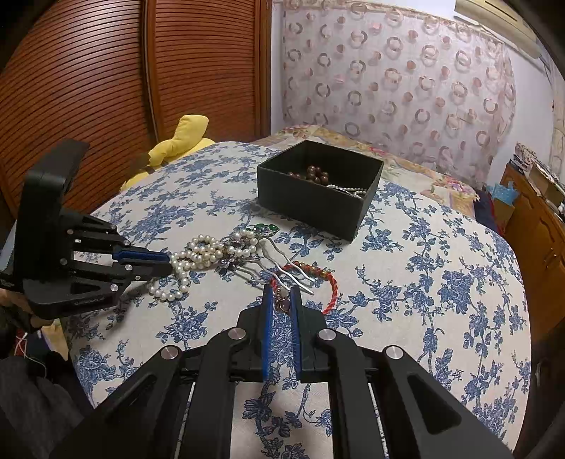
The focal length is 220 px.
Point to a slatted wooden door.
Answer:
[88, 88]

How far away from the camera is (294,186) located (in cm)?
22.9

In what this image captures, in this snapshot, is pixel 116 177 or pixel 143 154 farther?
pixel 116 177

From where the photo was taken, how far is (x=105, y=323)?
147 millimetres

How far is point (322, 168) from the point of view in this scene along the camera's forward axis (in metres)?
0.328

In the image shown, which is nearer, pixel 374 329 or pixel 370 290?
pixel 374 329

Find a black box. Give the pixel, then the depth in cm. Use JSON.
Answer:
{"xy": [310, 204], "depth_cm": 23.2}

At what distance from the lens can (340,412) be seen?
0.042 m

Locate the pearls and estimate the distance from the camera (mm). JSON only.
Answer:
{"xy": [201, 252], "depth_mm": 209}

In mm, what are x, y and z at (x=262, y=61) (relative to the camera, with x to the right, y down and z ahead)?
(-118, -1085, 1007)

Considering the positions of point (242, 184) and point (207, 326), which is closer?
point (207, 326)

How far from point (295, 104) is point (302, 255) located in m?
2.239

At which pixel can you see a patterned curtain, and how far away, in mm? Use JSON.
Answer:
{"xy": [388, 77], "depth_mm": 1335}

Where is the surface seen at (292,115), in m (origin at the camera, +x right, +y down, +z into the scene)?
(0.115, -1.302, 2.058)

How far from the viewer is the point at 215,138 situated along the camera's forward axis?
103.4cm

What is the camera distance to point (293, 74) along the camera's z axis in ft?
5.700

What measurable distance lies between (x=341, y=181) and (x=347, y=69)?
1917mm

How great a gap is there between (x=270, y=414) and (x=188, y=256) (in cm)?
16.7

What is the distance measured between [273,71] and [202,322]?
2.386m

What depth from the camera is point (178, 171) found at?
372 millimetres

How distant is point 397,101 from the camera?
1436 millimetres
